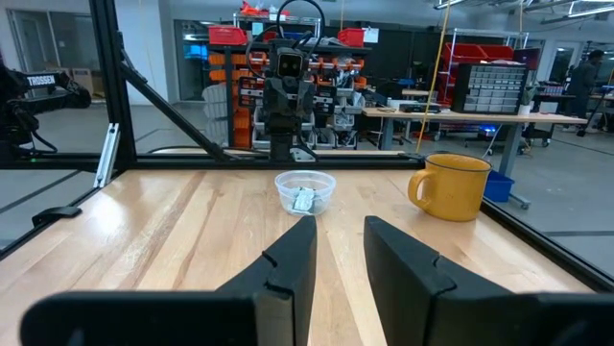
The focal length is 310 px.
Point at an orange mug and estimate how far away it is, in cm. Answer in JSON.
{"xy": [453, 177], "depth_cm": 50.0}
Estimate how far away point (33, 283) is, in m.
0.344
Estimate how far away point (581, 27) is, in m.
4.811
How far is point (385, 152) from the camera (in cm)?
89.7
